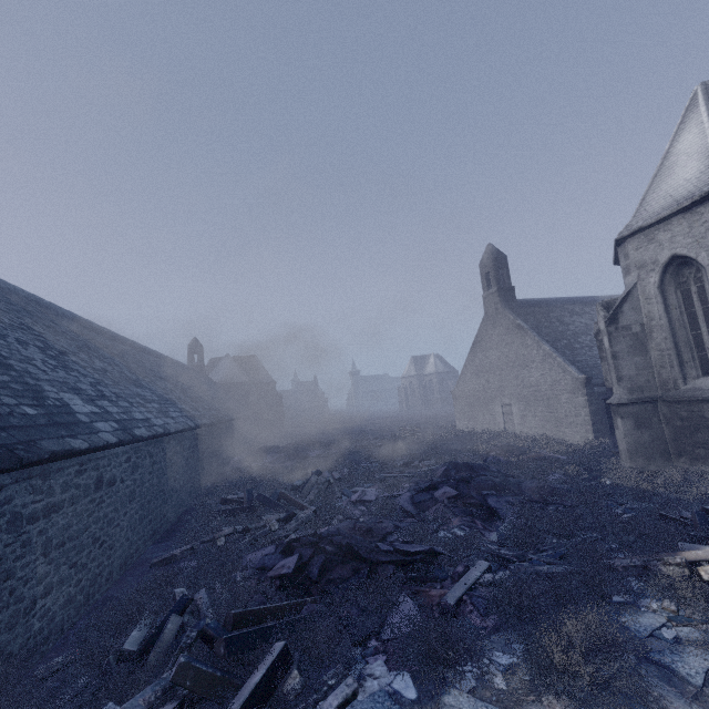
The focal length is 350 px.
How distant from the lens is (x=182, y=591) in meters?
5.64

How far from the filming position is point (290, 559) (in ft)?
19.7

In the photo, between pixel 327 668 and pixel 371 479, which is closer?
pixel 327 668

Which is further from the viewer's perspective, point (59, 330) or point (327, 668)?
point (59, 330)

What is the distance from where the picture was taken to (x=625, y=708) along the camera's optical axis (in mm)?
3211

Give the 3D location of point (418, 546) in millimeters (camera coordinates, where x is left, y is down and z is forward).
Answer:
(-1137, 3431, 6328)

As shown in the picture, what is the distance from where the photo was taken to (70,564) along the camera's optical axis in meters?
5.88

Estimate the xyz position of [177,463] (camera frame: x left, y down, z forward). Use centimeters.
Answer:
(602, 372, 1209)

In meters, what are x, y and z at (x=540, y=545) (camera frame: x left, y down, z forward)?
(-3.47, 3.57, 6.62)

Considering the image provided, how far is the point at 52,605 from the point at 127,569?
8.90ft

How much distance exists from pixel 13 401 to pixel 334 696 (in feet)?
21.5

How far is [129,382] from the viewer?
42.0 feet

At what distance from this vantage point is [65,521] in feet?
19.2

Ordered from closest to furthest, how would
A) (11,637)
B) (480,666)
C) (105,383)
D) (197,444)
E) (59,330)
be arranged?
(480,666) < (11,637) < (105,383) < (59,330) < (197,444)

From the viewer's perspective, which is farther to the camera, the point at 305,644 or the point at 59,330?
the point at 59,330

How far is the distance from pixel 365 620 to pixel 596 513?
605 cm

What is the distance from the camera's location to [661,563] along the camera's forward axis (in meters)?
5.07

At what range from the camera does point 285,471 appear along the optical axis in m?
18.3

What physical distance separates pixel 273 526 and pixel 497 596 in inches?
210

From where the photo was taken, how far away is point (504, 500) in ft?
28.3

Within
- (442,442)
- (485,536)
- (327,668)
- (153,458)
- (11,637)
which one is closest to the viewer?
(327,668)

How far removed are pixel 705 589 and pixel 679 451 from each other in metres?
7.49

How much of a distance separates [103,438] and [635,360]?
14380mm
